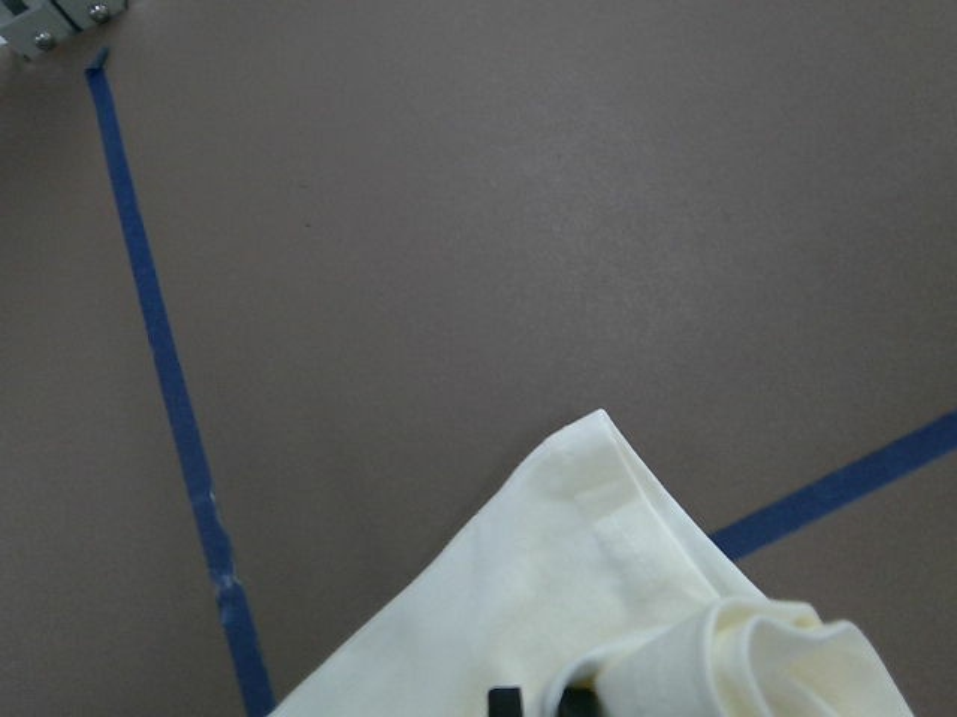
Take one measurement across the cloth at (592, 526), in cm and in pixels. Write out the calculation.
Actual span ≈ 8.3 cm
Endpoints: (592, 414), (592, 687)
Span in the image = 687 - 414 = 273 px
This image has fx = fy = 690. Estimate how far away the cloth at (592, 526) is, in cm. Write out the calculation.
Distance = focal length * actual span / span in the image = 690 * 8.3 / 273 = 21.0 cm
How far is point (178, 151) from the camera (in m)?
0.33
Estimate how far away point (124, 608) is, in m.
0.24
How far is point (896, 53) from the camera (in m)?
0.27
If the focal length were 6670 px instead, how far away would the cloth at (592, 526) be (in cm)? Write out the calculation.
Distance = focal length * actual span / span in the image = 6670 * 8.3 / 273 = 202.8 cm
